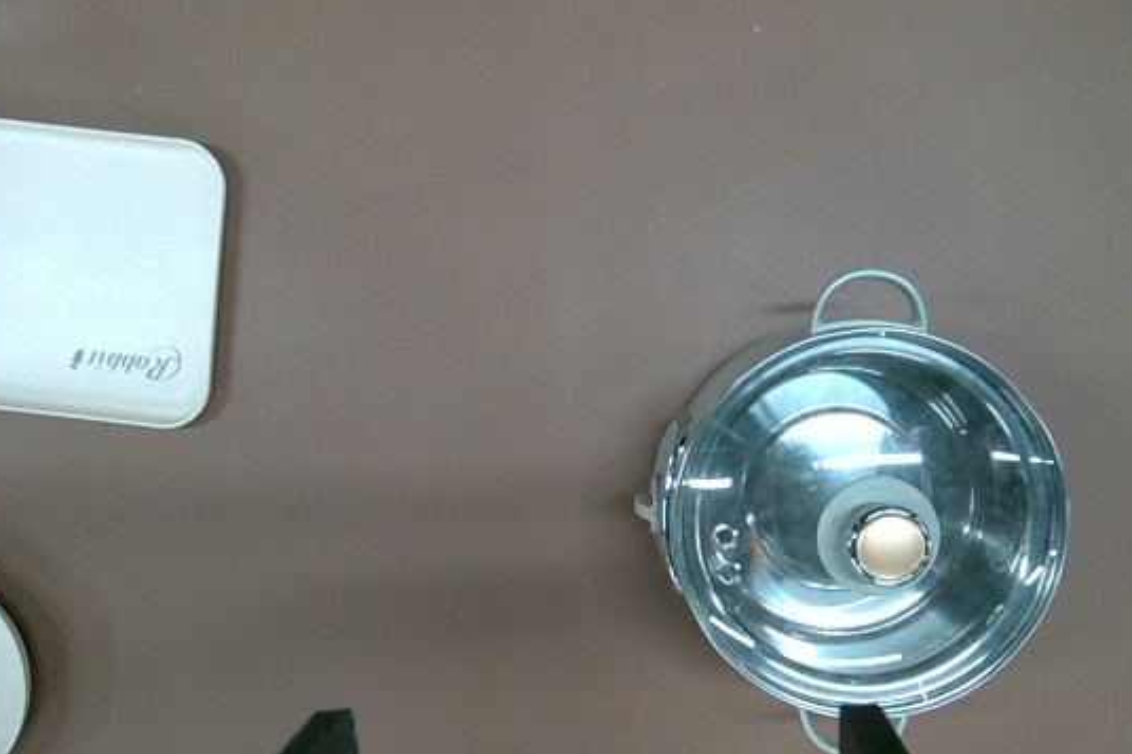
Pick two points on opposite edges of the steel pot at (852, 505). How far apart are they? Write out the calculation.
True size ≈ 24.8 cm
Opposite edges: (723, 655), (1002, 376)
Size in the image = sqrt((1002 - 723)^2 + (655 - 376)^2) = 395 px
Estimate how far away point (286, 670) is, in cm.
65.0
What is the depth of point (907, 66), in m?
0.603
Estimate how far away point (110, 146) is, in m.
0.616
